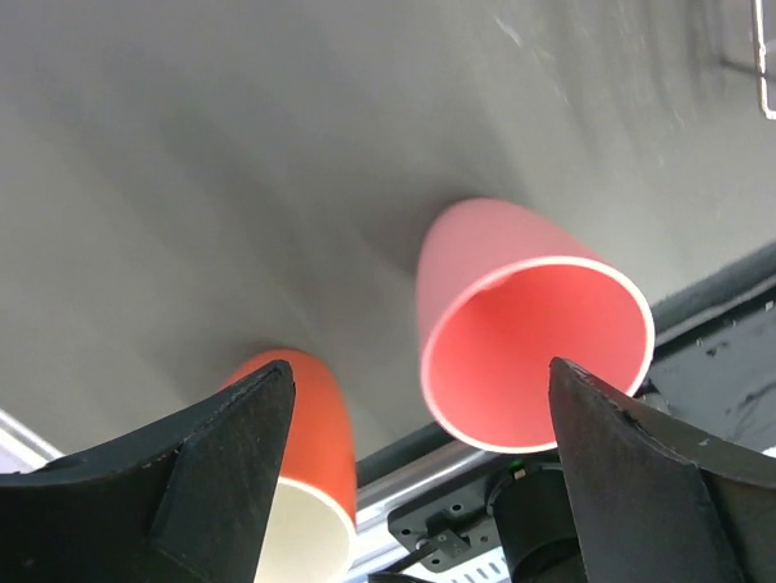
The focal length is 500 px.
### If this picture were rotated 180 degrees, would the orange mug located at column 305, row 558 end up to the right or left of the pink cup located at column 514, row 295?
Right.

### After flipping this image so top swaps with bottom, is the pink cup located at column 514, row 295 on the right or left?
Right.

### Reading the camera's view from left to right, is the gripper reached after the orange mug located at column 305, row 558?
Yes.

